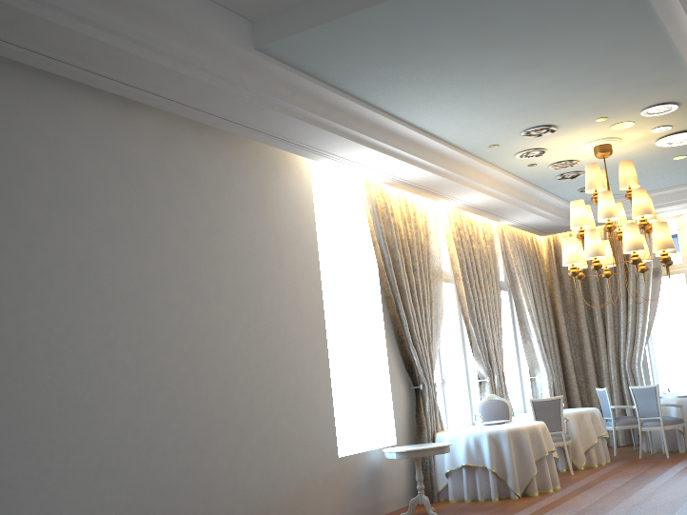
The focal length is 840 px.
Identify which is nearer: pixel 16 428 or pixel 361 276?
pixel 16 428

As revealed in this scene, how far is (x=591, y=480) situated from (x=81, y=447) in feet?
23.3

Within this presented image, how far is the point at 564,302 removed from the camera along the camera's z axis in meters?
16.1

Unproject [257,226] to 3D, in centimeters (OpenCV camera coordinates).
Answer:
(-89, -32, 873)

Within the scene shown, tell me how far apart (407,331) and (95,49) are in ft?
19.3

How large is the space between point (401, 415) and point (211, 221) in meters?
4.00

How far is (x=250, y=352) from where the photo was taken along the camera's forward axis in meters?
8.27

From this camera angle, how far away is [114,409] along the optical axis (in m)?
6.68

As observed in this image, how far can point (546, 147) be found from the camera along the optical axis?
10.9 meters

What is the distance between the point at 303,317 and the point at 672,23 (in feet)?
15.2

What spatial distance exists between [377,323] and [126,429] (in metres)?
4.57

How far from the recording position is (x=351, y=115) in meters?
8.65

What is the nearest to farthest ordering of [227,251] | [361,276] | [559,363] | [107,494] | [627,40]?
[107,494]
[627,40]
[227,251]
[361,276]
[559,363]

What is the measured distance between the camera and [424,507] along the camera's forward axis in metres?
10.1

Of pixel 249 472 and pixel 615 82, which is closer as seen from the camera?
pixel 249 472

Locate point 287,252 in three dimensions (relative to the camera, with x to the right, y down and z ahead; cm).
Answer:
(-60, -5, 912)

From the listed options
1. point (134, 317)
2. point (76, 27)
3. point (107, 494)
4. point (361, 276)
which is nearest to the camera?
point (76, 27)

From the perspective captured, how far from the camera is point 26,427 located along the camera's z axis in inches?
235

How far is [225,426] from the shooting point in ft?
25.5

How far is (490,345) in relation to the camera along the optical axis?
13020mm

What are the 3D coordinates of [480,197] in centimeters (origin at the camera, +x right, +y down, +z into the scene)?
(199, -87, 1223)

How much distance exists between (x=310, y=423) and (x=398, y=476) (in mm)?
1975
